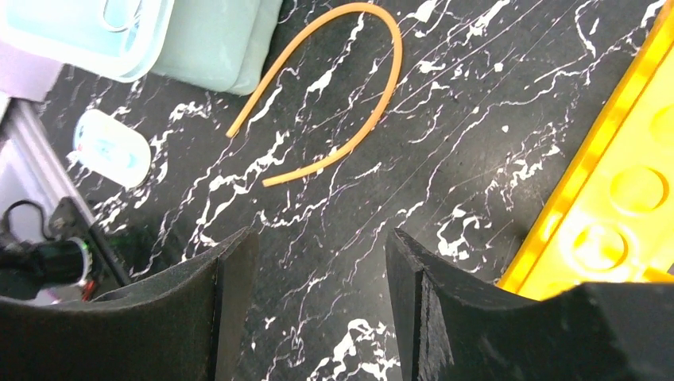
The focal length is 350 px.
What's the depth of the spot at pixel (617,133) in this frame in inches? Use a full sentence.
Relative to the camera, the spot at pixel (617,133) sits at a depth of 6.4 inches.
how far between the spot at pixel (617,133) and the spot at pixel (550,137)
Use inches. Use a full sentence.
Measured in 3D, the distance from the spot at pixel (617,133) to the spot at pixel (550,137) is 3.7 inches.
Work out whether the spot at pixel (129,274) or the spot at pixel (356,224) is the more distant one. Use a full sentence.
Between the spot at pixel (129,274) and the spot at pixel (356,224), the more distant from the lens is the spot at pixel (129,274).
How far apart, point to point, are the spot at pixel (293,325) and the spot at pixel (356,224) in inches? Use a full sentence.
Measured in 3D, the distance from the spot at pixel (293,325) to the spot at pixel (356,224) is 4.8 inches.
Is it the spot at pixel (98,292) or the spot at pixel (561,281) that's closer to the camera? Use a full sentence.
Between the spot at pixel (561,281) and the spot at pixel (98,292), the nearer to the camera turns out to be the spot at pixel (561,281).
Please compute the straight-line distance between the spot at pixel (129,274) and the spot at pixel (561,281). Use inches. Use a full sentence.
The segment joining the spot at pixel (129,274) and the spot at pixel (561,281) has a length of 18.6 inches.
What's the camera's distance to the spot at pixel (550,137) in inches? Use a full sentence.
The camera sees the spot at pixel (550,137) at a depth of 9.9 inches.
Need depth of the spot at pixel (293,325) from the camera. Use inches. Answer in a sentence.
The distance from the camera to the spot at pixel (293,325) comes out to 13.3 inches.
